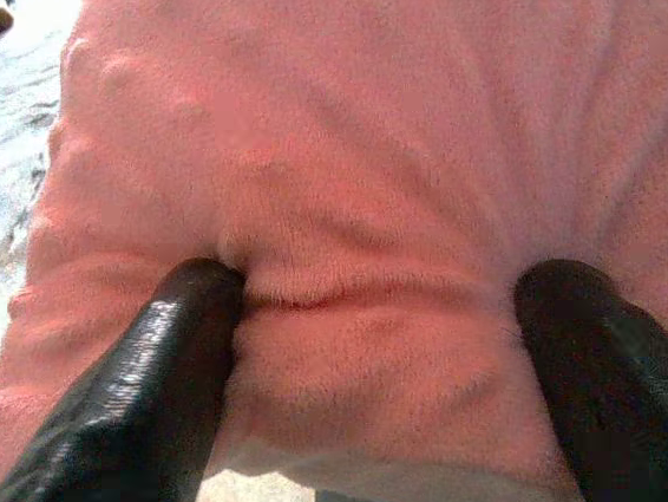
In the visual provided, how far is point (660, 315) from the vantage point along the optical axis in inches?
3.41

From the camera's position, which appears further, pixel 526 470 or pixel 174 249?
pixel 174 249

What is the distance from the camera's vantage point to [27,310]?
0.111 meters

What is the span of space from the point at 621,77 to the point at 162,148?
0.294ft

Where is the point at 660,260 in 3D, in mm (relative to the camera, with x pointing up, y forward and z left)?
(-2, 88, -62)

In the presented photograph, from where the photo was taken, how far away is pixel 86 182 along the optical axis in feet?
0.360

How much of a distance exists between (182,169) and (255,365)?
4.1 centimetres

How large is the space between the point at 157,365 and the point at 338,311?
3.1cm

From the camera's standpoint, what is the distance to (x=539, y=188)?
0.093m

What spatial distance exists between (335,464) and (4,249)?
76.4 cm

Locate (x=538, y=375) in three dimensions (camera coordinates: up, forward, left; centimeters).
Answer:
(-2.3, 8.5, -3.7)

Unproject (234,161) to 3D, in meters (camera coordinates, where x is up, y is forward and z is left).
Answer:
(0.017, 0.092, 0.019)

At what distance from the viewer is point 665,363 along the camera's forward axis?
0.063 m

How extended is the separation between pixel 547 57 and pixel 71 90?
0.344 feet

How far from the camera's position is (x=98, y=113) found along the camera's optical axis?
0.108 meters

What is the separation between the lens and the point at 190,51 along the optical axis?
98 mm

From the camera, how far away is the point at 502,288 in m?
0.093

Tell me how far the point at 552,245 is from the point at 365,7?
0.058 m

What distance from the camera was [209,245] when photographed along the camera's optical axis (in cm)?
9.4

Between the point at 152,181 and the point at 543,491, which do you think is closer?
the point at 543,491
